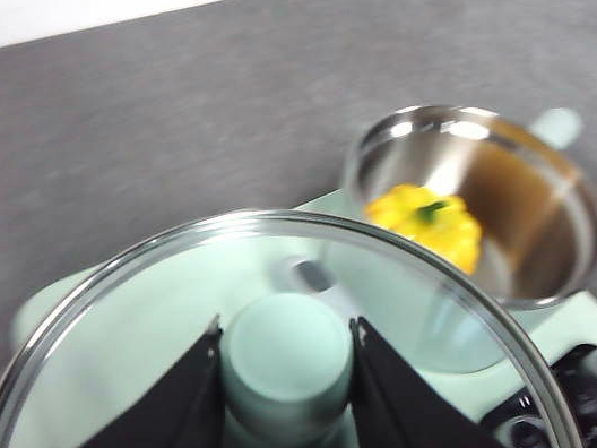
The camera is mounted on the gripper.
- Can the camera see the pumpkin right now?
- yep
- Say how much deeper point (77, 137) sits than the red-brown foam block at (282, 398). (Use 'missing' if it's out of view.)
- missing
